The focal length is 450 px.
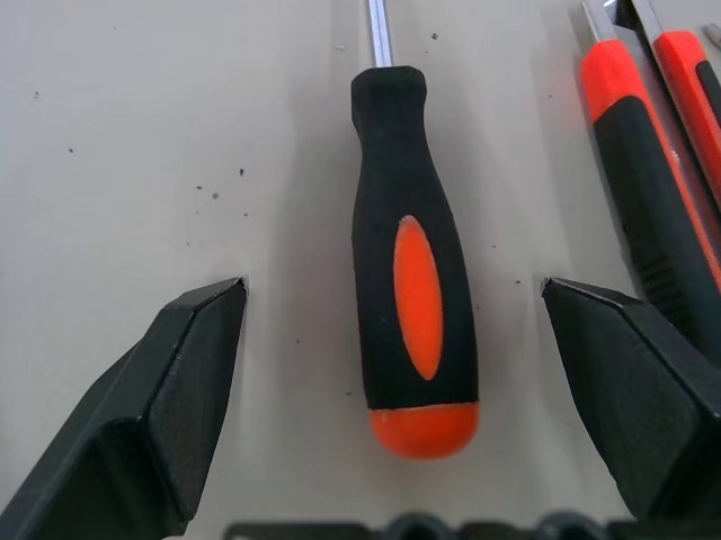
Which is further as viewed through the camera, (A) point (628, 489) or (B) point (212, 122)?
(B) point (212, 122)

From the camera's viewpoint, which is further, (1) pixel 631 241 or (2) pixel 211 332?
(1) pixel 631 241

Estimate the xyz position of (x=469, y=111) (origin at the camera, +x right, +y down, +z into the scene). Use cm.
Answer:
(2.9, -4.3, 11.8)

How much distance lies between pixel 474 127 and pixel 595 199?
3.6 centimetres

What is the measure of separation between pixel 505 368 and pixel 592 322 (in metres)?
0.025

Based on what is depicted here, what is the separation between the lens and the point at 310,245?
10.7cm

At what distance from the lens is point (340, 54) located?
0.121m

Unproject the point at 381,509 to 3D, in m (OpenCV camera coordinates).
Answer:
(0.005, 0.050, 0.092)

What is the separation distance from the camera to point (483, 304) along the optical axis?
10.4cm

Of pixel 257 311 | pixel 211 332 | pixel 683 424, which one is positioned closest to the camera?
pixel 683 424

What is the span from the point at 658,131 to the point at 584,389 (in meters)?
0.066

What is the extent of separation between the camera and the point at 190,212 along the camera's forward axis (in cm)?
11.0

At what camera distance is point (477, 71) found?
0.121m

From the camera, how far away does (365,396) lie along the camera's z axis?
0.089 metres

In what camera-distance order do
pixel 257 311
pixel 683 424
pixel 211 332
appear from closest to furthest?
pixel 683 424
pixel 211 332
pixel 257 311

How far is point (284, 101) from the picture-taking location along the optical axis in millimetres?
118

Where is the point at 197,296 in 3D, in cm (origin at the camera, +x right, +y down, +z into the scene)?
(-3.1, 0.5, 8.5)

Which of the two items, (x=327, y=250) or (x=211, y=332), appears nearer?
(x=211, y=332)

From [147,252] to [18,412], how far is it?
0.145 feet

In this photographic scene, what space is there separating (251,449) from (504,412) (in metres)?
0.056

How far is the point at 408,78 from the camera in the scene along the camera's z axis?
101 mm

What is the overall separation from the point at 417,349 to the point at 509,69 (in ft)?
0.281

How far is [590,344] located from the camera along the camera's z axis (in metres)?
0.081
